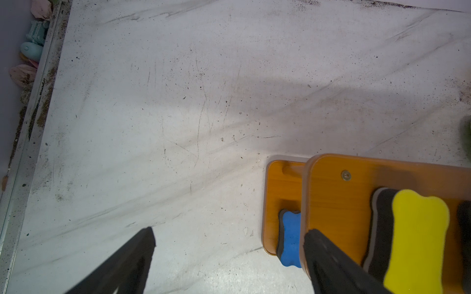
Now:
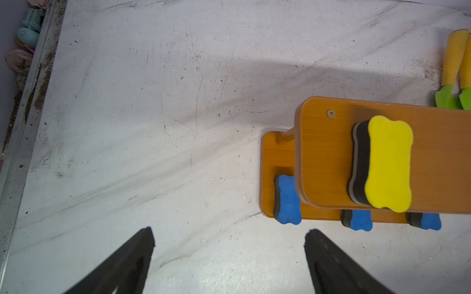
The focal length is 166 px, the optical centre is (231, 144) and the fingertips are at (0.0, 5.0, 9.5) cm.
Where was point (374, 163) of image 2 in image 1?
[397, 250]
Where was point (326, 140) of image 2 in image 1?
[338, 207]
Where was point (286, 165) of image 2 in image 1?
[292, 198]
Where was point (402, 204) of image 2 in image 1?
out of view
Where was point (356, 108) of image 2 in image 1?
[377, 169]
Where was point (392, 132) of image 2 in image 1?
[423, 212]
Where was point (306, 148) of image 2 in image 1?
[314, 217]
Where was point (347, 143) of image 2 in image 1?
[364, 212]
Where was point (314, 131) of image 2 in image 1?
[325, 196]
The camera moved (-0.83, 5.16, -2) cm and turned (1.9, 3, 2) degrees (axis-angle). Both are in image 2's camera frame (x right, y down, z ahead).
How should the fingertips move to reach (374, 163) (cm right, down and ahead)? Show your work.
Match in image 1: (397, 250)
Lens distortion: small
With the camera's turn undone = (397, 250) rotated by (-1.9, -3, -2) degrees = (387, 247)
Parallax in y = 247 - 163 = 84 px
Pixels from centre = 247 - 144 = 103 px
Depth = (focal length × move down - pixels from centre × move ahead) / parallax = (166 × 5.16 - 103 × (-2)) / 84 = (856.56 - (-206)) / 84 = 1062.56 / 84 = 12.6 cm
Right of the camera = (x - centre x) × depth / focal length = (374 - 231) × 12.6 / 166 = 10.9 cm
Down from the camera = (y - centre y) × depth / focal length = (163 - 144) × 12.6 / 166 = 1.4 cm
From the fingertips = (right, down, depth) - fingertips = (10.9, 1.4, 12.6) - (0.0, 5.0, 9.5) = (10.9, -3.6, 3.1) cm
Between the fingers? no
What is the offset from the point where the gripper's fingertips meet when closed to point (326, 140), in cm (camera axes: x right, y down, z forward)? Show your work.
Match in image 1: (338, 207)
Lens distortion: small
With the camera's turn undone = (338, 207) rotated by (-1.9, -3, -2) degrees = (329, 208)
Parallax in y = 208 - 140 = 68 px
Pixels from centre = 208 - 144 = 64 px
Depth = (focal length × move down - pixels from centre × move ahead) / parallax = (166 × 5.16 - 64 × (-2)) / 68 = (856.56 - (-128)) / 68 = 984.56 / 68 = 14.5 cm
Right of the camera = (x - centre x) × depth / focal length = (326 - 231) × 14.5 / 166 = 8.3 cm
Down from the camera = (y - centre y) × depth / focal length = (140 - 144) × 14.5 / 166 = -0.3 cm
From the fingertips = (right, down, depth) - fingertips = (8.3, -0.3, 14.5) - (0.0, 5.0, 9.5) = (8.3, -5.3, 5.0) cm
Between the fingers? no
